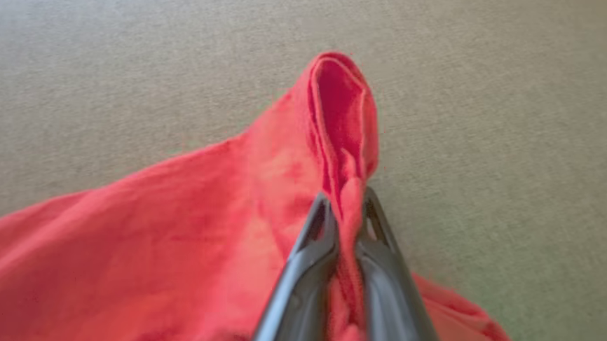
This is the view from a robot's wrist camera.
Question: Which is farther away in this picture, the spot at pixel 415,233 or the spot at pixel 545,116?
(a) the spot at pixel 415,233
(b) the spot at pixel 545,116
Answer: b

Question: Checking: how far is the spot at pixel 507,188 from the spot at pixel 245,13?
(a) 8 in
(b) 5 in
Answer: a

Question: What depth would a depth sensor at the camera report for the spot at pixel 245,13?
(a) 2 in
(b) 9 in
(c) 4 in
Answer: b

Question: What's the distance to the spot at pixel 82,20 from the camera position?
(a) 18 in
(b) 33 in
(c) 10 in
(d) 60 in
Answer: c

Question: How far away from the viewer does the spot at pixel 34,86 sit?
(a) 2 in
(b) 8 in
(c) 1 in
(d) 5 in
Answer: b

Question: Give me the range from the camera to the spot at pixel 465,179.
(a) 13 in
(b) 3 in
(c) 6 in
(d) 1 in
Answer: c

